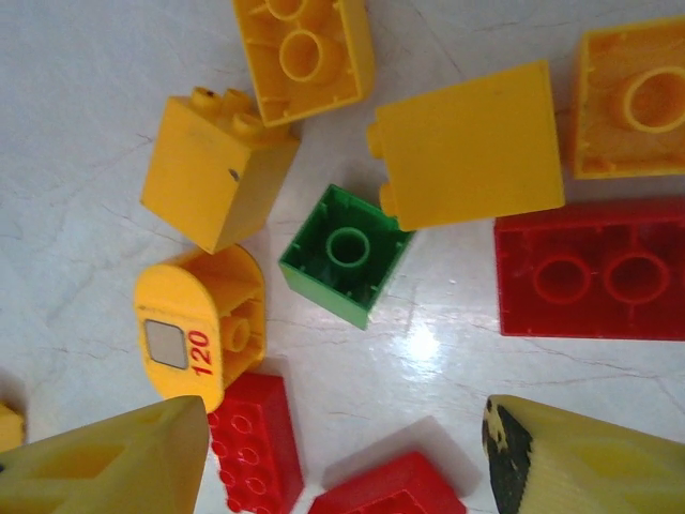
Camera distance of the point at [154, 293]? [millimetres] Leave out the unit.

152

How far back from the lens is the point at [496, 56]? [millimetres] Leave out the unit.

115

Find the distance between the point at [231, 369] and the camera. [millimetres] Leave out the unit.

162

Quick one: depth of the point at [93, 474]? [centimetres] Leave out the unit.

7.1

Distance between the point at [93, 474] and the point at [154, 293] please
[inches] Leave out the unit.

3.5

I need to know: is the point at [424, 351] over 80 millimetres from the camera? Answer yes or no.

Yes

